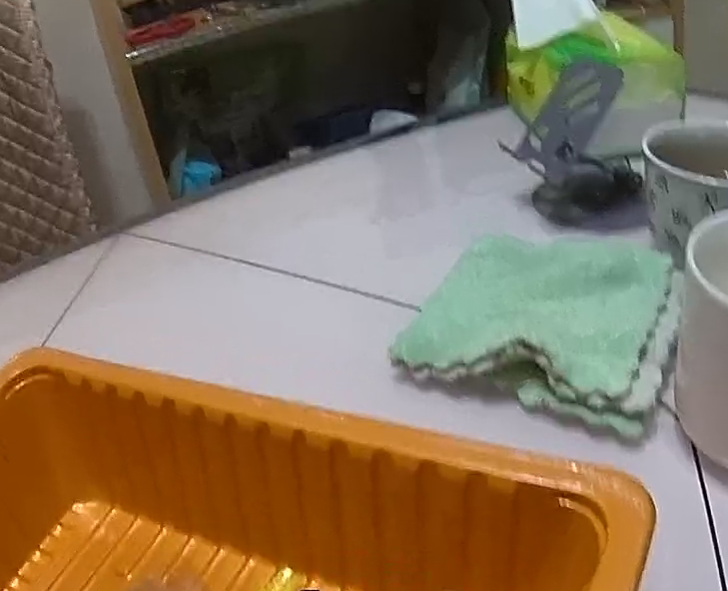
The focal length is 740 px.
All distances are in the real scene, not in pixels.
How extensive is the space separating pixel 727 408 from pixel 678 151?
19.1 centimetres

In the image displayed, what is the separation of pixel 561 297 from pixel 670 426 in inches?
3.25

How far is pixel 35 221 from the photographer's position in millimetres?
1063

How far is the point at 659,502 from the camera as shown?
0.881ft

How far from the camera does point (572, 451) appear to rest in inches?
11.79

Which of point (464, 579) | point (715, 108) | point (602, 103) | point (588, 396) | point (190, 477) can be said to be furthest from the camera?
point (715, 108)

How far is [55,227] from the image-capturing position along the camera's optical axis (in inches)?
42.38

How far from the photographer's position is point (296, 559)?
0.264 meters

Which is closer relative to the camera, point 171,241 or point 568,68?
point 568,68

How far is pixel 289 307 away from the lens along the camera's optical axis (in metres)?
0.425

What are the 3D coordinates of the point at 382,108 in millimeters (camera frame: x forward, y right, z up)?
(1269, 31, 326)

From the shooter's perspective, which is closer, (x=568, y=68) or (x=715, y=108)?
(x=568, y=68)

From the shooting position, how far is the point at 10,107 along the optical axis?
986mm

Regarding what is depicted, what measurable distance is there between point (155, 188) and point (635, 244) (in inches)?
27.93

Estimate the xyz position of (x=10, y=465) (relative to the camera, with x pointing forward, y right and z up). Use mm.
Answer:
(292, -154, -68)

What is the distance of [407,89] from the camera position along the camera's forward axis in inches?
54.68

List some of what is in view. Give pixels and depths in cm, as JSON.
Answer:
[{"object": "orange tray", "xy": [624, 528], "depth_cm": 18.4}]

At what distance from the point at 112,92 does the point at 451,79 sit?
59.2 centimetres
